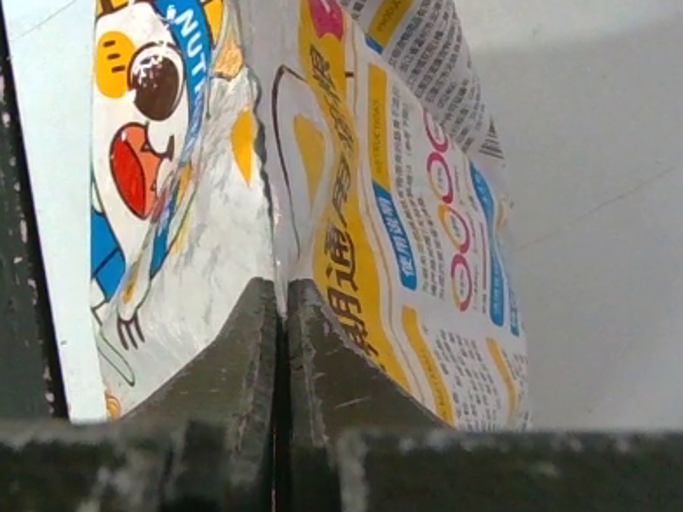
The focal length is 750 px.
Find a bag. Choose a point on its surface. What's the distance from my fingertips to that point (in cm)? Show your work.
Where the fingertips would meet: pixel (280, 296), depth ≈ 14.9 cm
Bag: pixel (302, 162), depth ≈ 16.2 cm
Forward = object depth − fingertip depth = 16.2 − 14.9 = 1.3 cm
Right of the fingertips ≈ 0.5 cm
Down from the fingertips ≈ -2.7 cm
Straight-line distance = √(forward² + right² + down²) = √(1.3² + 0.5² + (-2.7)²) = 3.0 cm
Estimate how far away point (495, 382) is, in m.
0.239
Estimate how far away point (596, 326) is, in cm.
38.8
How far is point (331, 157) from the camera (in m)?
0.178
